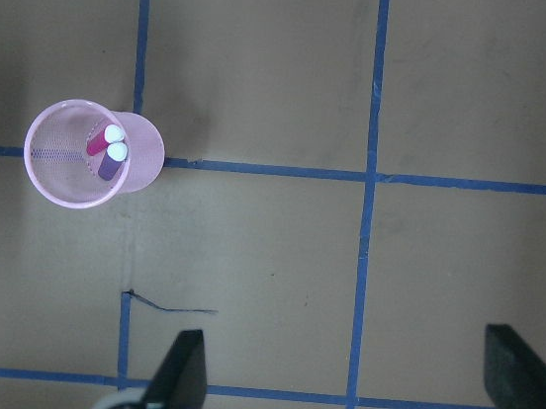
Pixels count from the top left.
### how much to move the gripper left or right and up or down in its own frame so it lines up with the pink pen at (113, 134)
16.6 cm to the left, 6.9 cm up

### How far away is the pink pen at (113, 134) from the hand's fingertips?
~27.4 cm

